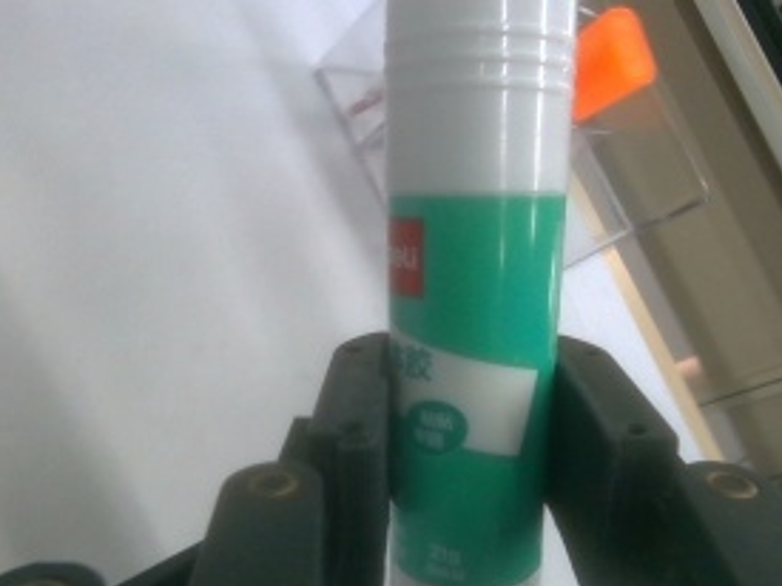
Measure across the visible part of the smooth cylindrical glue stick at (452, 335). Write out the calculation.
Physical size: about 2.2 cm
Opposite edges: (391, 335), (553, 335)
Size in the image = 553 - 391 = 162 px
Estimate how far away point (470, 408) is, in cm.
7.8
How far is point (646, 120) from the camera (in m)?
0.245
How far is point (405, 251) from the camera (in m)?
0.080
